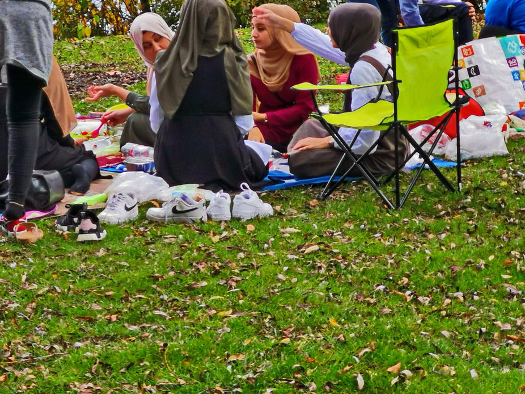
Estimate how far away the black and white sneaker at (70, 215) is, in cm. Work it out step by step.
Opposite edges: (77, 203), (63, 231)
True size parallel to the image plane: about 16.7 cm
Size in the image = sqrt((77 - 63)^2 + (231 - 203)^2) = 31 px
Focal length: about 2010 px
Distance = focal length * true size / size in the image = 2010 * 16.7 / 31 = 1082.8 cm
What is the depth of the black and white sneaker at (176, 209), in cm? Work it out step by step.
Opposite edges: (146, 212), (206, 213)
True size parallel to the image plane: about 33.5 cm
Size in the image = sqrt((206 - 146)^2 + (213 - 212)^2) = 60 px
Distance = focal length * true size / size in the image = 2010 * 33.5 / 60 = 1122.2 cm
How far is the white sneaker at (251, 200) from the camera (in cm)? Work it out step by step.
Opposite edges: (232, 210), (273, 210)
True size parallel to the image plane: about 23.1 cm
Size in the image = 273 - 232 = 41 px
Distance = focal length * true size / size in the image = 2010 * 23.1 / 41 = 1132.5 cm
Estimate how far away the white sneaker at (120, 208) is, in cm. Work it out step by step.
Opposite edges: (97, 215), (138, 215)
True size parallel to the image plane: about 22.7 cm
Size in the image = 138 - 97 = 41 px
Distance = focal length * true size / size in the image = 2010 * 22.7 / 41 = 1112.9 cm
